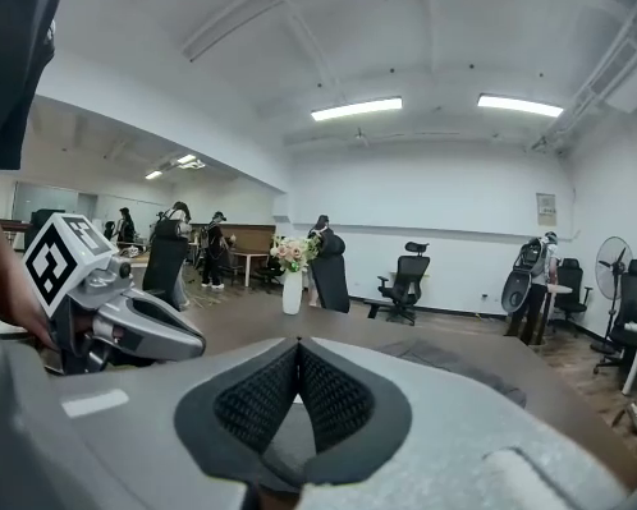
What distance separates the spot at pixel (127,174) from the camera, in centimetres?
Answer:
356.5
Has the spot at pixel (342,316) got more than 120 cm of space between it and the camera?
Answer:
no
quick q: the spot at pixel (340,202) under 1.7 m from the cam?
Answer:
no
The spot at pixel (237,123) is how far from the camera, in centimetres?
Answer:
252.7
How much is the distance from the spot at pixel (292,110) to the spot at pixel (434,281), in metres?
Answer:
3.832
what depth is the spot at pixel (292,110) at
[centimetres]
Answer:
273.3
